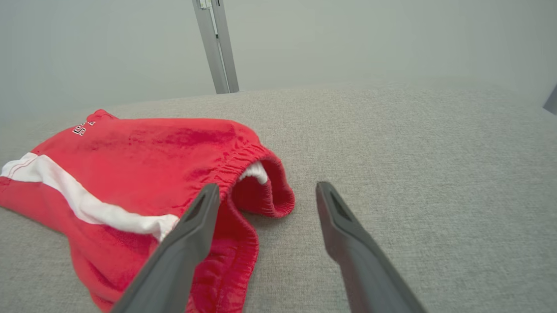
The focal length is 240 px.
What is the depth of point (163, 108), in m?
0.393
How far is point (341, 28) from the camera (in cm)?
61.5
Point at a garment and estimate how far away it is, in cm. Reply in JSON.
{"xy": [108, 182], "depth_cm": 20.1}
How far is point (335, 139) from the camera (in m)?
0.261
